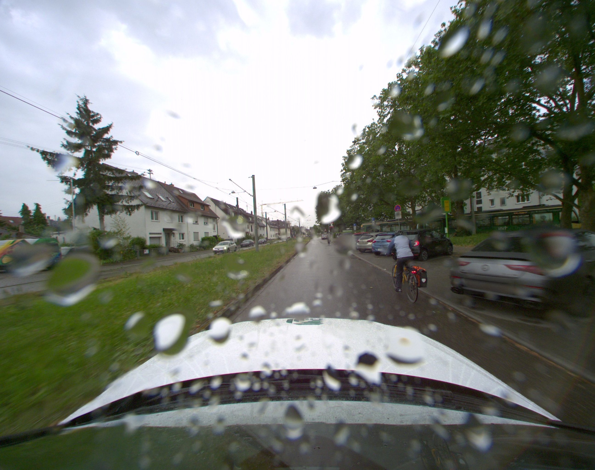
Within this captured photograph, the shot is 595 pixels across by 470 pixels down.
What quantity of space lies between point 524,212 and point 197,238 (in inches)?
1883

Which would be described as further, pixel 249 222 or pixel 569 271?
pixel 249 222

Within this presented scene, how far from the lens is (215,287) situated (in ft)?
19.0

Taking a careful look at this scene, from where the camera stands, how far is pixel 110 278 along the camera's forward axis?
9.78 meters

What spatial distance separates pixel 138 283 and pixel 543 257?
362 inches

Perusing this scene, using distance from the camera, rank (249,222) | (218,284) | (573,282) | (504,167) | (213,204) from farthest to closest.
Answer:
(249,222), (213,204), (504,167), (218,284), (573,282)

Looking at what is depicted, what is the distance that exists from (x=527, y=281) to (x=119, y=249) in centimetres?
2698

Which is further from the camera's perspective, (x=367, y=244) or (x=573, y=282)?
(x=367, y=244)

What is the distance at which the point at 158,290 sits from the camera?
549 cm

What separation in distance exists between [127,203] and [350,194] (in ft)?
81.2

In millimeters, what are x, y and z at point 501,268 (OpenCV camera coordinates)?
(3485, 600, 3876)

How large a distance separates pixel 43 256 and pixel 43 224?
75.3m

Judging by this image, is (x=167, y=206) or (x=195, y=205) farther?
(x=195, y=205)

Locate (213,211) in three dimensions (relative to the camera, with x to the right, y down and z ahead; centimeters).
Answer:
(-2223, -560, 5604)

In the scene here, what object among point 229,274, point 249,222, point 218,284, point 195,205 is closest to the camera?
point 218,284

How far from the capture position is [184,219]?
3651 centimetres

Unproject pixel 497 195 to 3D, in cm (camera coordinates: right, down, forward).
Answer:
(3292, -636, 3738)

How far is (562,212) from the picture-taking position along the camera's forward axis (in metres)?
16.0

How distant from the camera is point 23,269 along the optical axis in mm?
15852

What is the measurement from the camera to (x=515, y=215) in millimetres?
29401

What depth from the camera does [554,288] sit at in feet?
11.4

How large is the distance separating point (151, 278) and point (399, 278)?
23.9 feet

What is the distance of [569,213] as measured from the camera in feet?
51.5
